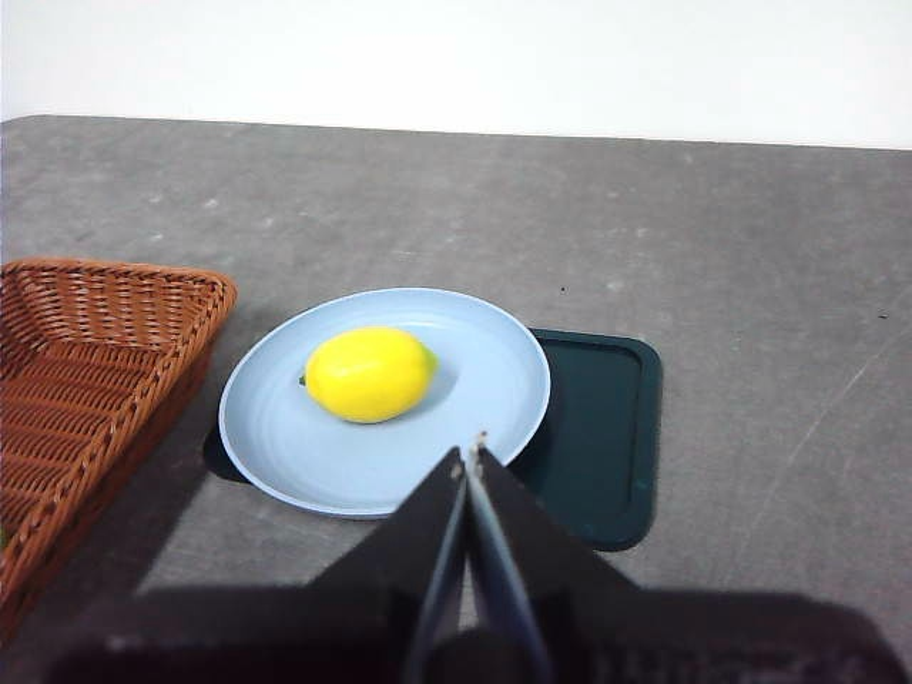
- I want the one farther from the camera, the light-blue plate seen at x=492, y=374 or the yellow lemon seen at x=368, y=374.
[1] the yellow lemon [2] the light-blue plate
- [2] the light-blue plate
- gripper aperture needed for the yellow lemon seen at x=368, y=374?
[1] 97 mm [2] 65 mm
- [2] 65 mm
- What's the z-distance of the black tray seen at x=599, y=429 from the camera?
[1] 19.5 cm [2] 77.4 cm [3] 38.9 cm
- [3] 38.9 cm
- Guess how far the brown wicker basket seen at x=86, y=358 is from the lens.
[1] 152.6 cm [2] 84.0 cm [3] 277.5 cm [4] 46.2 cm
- [4] 46.2 cm
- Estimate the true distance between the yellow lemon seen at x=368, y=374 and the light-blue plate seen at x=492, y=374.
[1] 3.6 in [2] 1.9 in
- [1] 3.6 in
